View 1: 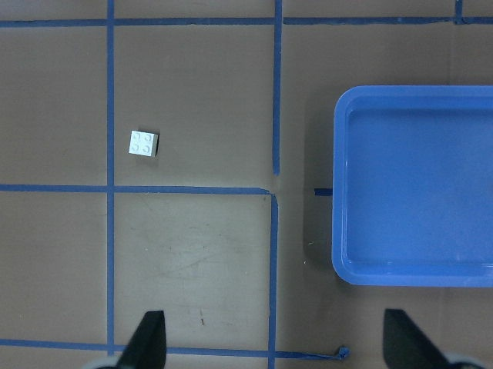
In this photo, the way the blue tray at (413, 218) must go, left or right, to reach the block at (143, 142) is left.
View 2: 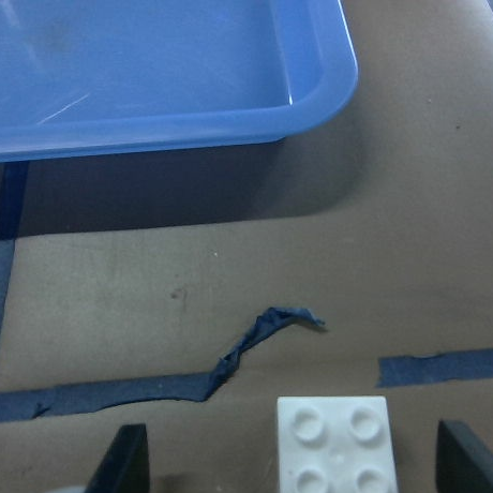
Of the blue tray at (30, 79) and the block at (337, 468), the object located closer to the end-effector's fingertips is the block.
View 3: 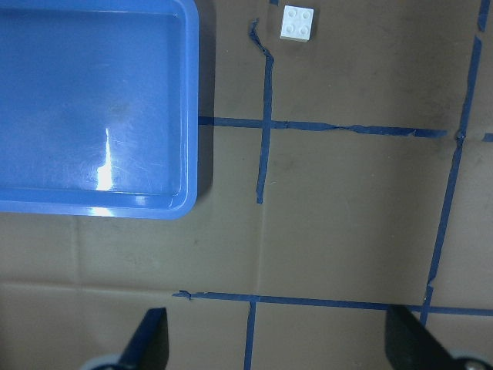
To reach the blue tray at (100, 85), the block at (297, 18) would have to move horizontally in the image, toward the left.
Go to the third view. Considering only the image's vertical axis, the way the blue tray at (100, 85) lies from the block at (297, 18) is down.
